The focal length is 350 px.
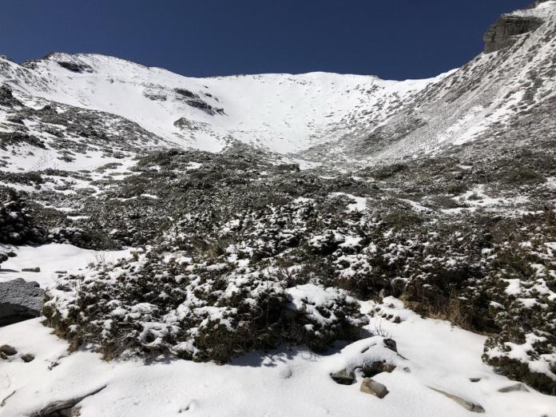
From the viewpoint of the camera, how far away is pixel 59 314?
20.9 feet

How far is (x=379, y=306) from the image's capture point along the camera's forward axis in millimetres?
8133

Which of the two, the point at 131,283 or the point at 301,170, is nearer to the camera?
the point at 131,283

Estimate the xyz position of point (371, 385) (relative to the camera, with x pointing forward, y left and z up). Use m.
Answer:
(4.98, -1.34, -2.52)

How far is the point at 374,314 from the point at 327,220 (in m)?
5.42

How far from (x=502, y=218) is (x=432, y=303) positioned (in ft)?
25.2

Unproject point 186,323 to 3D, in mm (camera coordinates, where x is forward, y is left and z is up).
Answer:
(6047, 1582, -1997)

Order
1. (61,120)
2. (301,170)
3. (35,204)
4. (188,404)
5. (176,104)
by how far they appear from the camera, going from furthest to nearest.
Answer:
(176,104), (61,120), (301,170), (35,204), (188,404)

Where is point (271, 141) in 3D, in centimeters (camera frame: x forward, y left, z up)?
(6350, 123, 1212)

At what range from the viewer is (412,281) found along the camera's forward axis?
8195mm

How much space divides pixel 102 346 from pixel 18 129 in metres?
37.8

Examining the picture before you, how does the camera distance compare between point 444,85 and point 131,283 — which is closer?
point 131,283

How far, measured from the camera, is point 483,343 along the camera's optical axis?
6.43 m

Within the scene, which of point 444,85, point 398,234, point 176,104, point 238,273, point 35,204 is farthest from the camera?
point 176,104

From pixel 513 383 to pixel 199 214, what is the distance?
1347 cm

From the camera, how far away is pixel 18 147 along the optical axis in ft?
98.1

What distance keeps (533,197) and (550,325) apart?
14.2 meters

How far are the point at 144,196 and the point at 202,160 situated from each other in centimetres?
1188

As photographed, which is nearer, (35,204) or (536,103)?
(35,204)

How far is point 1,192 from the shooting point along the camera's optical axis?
16719 mm

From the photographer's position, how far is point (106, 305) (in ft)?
20.2

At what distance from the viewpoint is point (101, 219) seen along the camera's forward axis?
57.5 ft

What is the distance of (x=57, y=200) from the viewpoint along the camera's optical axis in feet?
68.6
